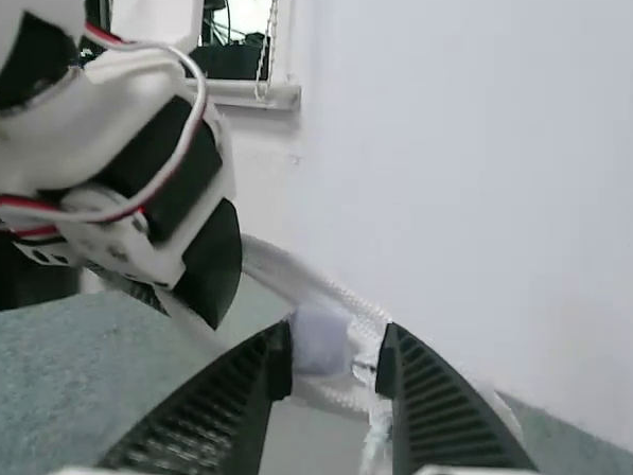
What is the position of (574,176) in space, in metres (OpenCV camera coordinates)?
(0.202, -0.048, 0.370)

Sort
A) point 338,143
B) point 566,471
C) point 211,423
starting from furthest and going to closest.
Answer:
point 338,143 > point 566,471 > point 211,423

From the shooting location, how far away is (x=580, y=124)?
363mm

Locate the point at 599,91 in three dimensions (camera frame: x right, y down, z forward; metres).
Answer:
(0.212, -0.109, 0.351)

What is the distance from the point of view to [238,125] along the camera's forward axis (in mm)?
649

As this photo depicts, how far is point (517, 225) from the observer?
406 mm

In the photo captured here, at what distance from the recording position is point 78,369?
1.529ft

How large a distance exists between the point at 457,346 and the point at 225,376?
40.3cm

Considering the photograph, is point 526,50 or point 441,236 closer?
point 526,50

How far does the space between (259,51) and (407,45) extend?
235 mm

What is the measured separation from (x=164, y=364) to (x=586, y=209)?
1.343 ft

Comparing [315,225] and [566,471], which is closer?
[566,471]

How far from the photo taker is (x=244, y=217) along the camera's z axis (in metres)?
0.667

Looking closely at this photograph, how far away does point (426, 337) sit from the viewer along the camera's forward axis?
0.487 metres

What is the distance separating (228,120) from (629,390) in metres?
0.548

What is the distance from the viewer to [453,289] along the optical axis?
45.8 cm

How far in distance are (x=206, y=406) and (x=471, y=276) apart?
388mm

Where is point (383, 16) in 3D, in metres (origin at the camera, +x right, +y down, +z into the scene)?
(0.066, -0.219, 0.475)

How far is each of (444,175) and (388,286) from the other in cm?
13.6

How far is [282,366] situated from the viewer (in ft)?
0.387

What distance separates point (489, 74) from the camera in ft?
1.340

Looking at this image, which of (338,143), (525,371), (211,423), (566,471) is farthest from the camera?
(338,143)

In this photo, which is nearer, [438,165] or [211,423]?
[211,423]
